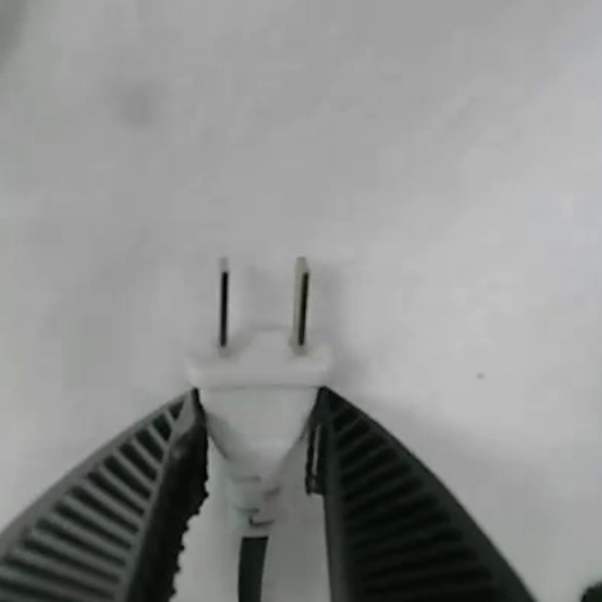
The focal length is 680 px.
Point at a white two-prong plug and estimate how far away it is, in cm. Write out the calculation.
Pixel: (259, 382)
Opposite edges: (189, 369), (310, 409)
Size in pixels = √((310 − 189)² + (409 − 369)²) = 127 px
Real size ≈ 2.3 cm
Depth = focal length × real size ÷ size in pixels = 680 × 2.3 ÷ 127 = 12.3 cm
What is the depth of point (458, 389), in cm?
12.7
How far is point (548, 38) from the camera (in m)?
0.104
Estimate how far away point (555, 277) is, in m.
0.118
